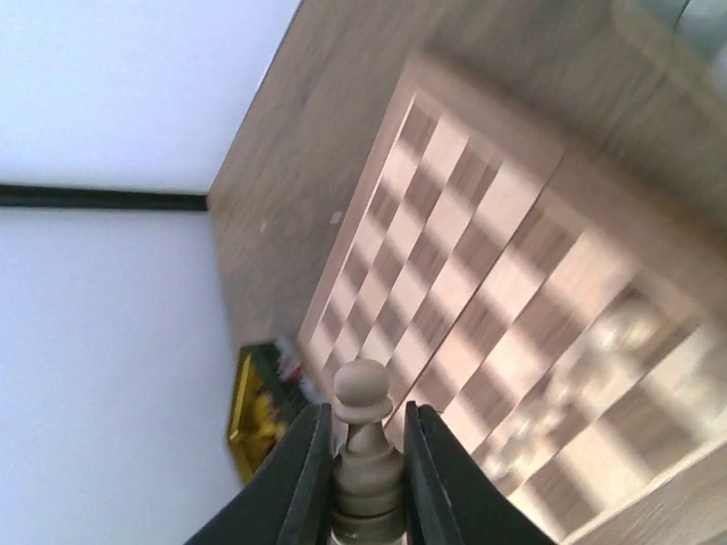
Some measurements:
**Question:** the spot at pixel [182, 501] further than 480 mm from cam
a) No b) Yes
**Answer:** b

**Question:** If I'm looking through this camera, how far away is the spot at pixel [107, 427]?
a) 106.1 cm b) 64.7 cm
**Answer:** b

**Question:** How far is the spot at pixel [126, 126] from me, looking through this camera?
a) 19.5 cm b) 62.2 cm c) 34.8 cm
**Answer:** b

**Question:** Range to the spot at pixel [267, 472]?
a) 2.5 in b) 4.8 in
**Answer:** a

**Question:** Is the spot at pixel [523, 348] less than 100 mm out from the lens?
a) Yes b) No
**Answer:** b

